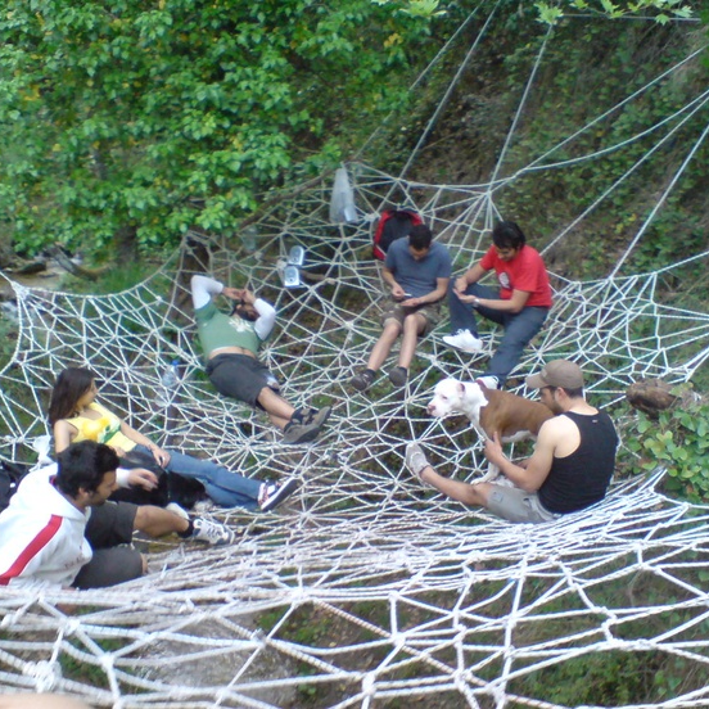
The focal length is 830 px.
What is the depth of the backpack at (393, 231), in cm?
474.6
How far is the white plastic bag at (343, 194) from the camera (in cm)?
502.3
